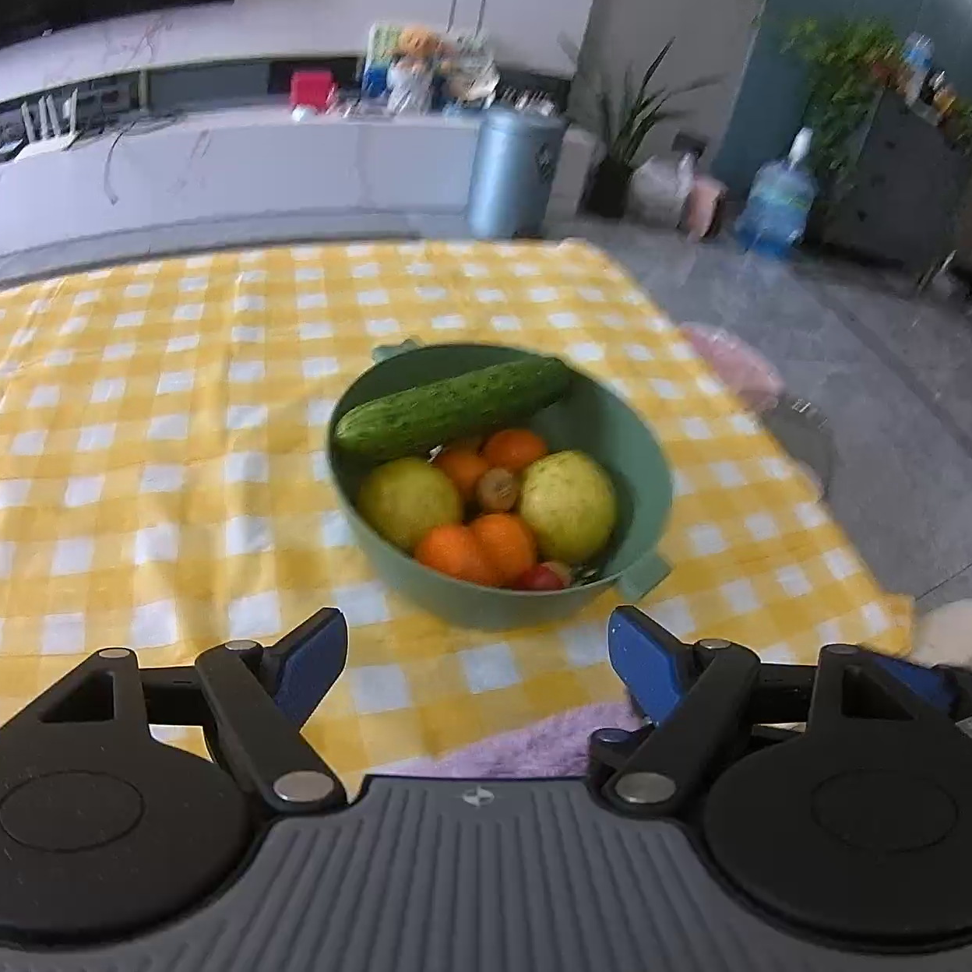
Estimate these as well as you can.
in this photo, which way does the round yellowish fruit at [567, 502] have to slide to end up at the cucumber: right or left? left
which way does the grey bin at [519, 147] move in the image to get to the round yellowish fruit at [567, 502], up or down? down
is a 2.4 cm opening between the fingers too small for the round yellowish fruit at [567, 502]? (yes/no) Yes
